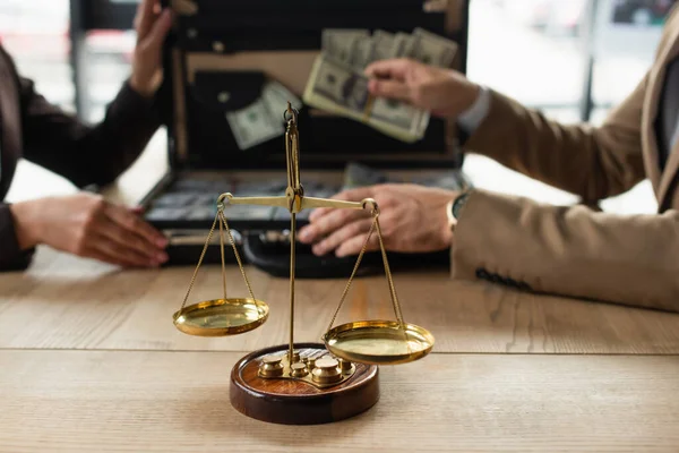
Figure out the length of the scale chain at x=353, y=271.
Approximately 3.8in.
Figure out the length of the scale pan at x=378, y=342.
Approximately 3.2in.
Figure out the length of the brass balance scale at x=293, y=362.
Approximately 9.3in.
